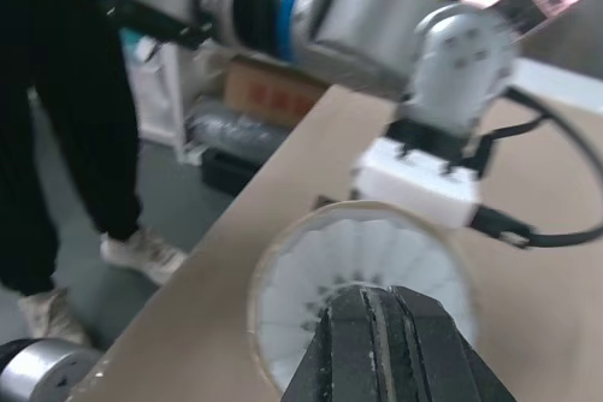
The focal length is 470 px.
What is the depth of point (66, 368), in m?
0.381
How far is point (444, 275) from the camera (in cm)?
13.5
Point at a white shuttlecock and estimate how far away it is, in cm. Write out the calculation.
Pixel: (352, 242)
Edges: (249, 311), (460, 259)
Size in pixels = sqrt((460 - 249)^2 + (311 - 259)^2) = 217 px
Actual size: about 6.3 cm
Distance from the camera = focal length * actual size / size in pixels = 470 * 6.3 / 217 = 13.6 cm
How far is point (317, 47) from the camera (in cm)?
24.9
